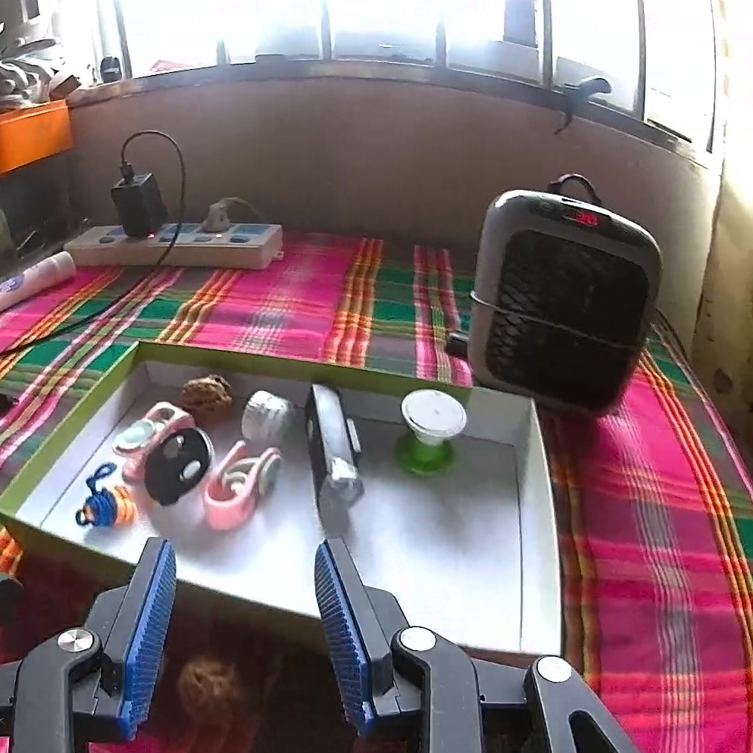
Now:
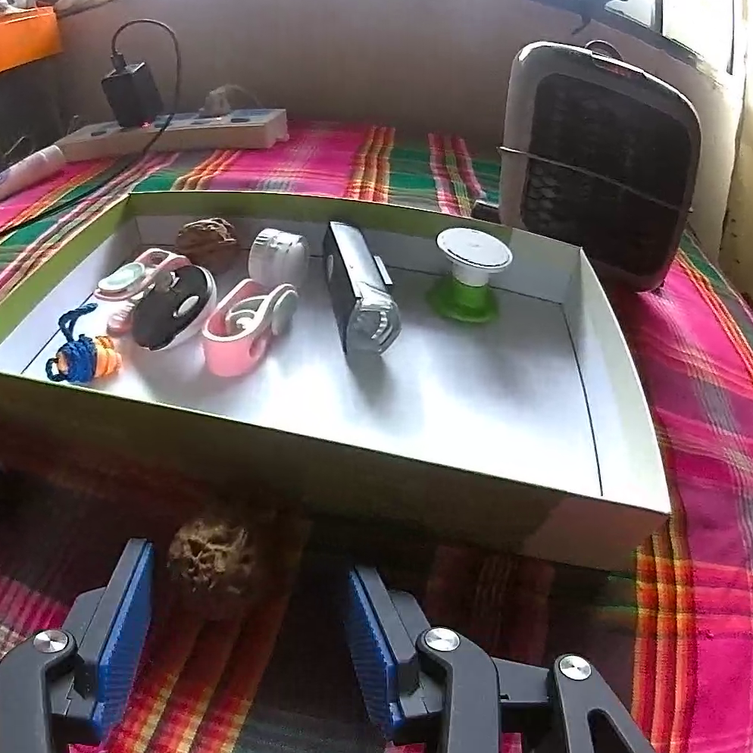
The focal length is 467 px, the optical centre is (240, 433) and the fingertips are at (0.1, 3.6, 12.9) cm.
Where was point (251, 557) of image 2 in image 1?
[238, 683]
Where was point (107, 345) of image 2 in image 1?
[124, 496]
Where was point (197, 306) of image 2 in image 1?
[198, 473]
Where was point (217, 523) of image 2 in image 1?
[215, 661]
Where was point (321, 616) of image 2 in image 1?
[291, 721]
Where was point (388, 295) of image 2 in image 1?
[354, 467]
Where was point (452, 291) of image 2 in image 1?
[414, 449]
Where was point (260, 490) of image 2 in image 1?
[246, 632]
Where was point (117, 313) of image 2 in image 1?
[130, 461]
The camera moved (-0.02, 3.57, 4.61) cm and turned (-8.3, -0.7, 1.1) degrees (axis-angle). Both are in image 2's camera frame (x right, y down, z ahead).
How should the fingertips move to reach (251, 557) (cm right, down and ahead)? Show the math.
Match in image 1: (238, 683)
Lens distortion: too large to triangulate
Depth ~ 11.0 cm
Right of the camera = (x - centre x) * depth / focal length = (251 - 240) * 11.0 / 467 = 0.3 cm
Down from the camera = (y - centre y) * depth / focal length = (557 - 433) * 11.0 / 467 = 2.9 cm
From the fingertips = (right, down, depth) - fingertips = (0.3, 2.9, 11.0) - (0.1, 3.6, 12.9) = (0.2, -0.7, -1.9) cm
Between the fingers? maybe
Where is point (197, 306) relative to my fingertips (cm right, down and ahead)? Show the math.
Match in image 1: (198, 473)
Lens distortion: small
Without the rotation = (198, 473) rotated by (8.3, 0.7, -1.1) degrees = (204, 406)
Disparity in y = 406 - 306 = 100 px
Pixels from centre = 406 - 433 = -27 px
Depth = (focal length * move down - pixels from centre * move ahead) / disparity = (467 * 3.57 - (-27) * 4.61) / 100 = (1667.19 - (-124.47)) / 100 = 1791.66 / 100 = 17.9 cm
Right of the camera = (x - centre x) * depth / focal length = (197 - 240) * 17.9 / 467 = -1.6 cm
Down from the camera = (y - centre y) * depth / focal length = (306 - 433) * 17.9 / 467 = -4.9 cm
From the fingertips = (right, down, depth) - fingertips = (-1.6, -4.9, 17.9) - (0.1, 3.6, 12.9) = (-1.7, -8.5, 5.0) cm
Between the fingers? no
